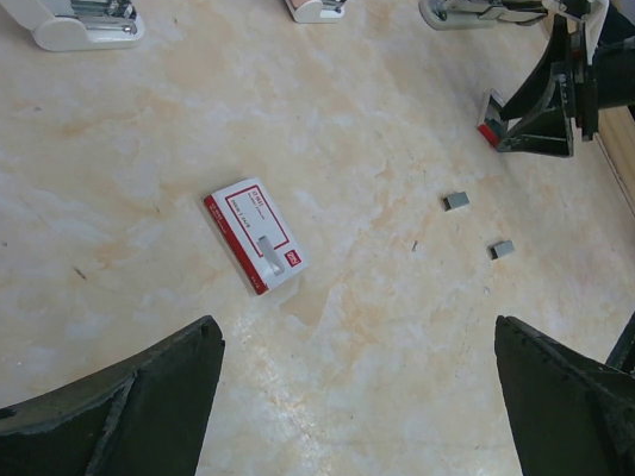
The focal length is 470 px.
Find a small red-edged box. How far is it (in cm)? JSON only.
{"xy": [246, 214], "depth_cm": 29.1}
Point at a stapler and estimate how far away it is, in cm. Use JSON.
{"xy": [66, 22], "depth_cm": 24.5}
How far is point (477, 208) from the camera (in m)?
0.470
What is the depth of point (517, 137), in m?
0.486
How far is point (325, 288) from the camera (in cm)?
32.9
